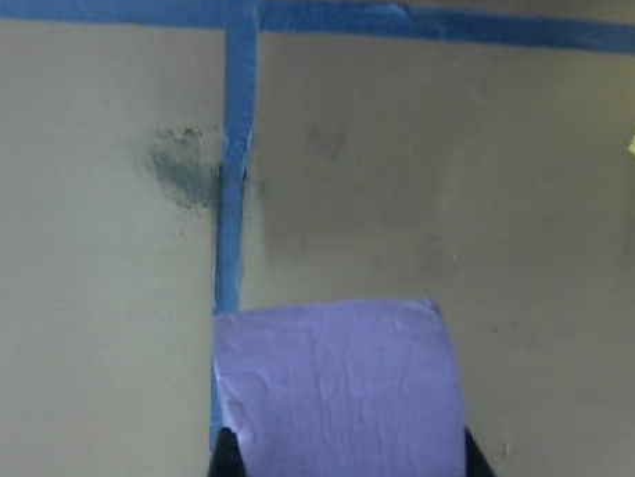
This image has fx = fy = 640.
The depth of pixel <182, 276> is 10in.
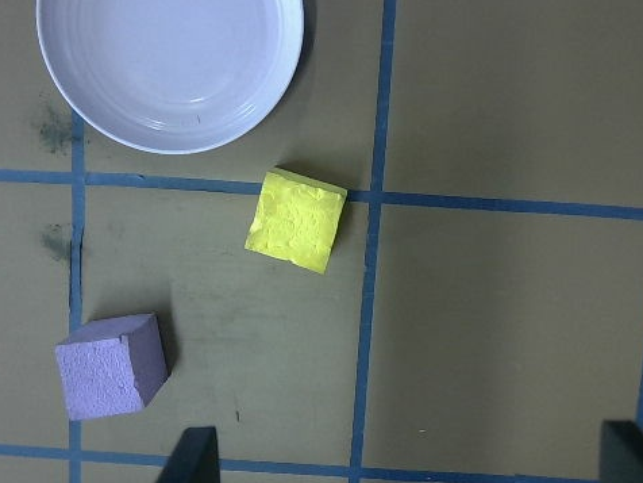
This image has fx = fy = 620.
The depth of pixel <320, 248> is 18in.
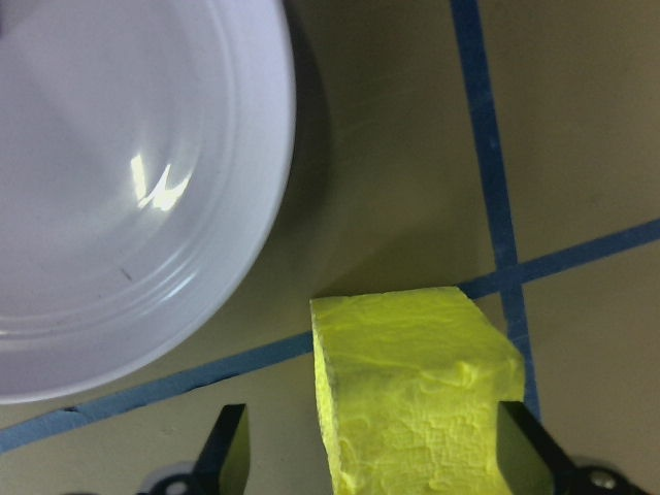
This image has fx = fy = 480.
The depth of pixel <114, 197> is 7in.
